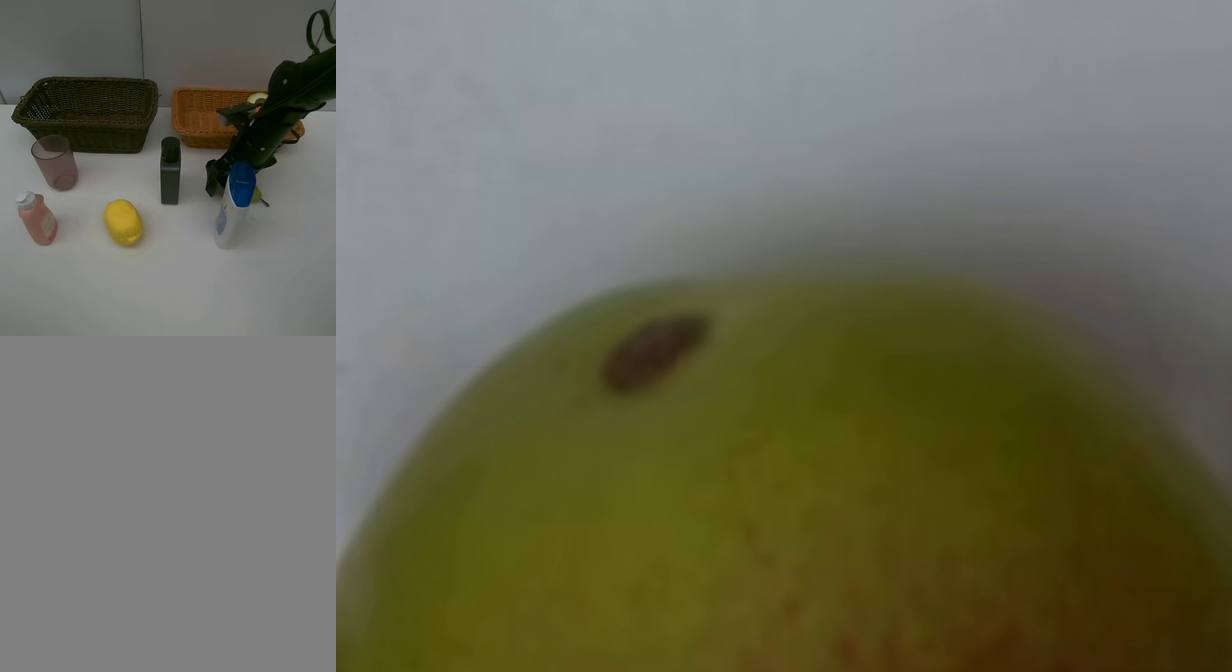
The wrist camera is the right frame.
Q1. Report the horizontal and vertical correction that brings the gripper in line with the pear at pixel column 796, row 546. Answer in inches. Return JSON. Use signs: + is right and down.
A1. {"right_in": 0.1, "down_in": -1.0}

